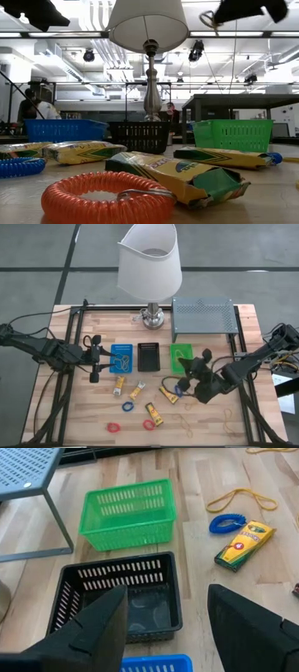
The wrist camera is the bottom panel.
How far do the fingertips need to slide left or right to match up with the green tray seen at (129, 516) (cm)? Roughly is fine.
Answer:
Left 4 centimetres.
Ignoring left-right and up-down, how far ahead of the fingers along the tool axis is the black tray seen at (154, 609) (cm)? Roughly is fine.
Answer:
22 centimetres.
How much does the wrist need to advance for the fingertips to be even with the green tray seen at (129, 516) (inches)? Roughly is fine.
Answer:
16 inches.
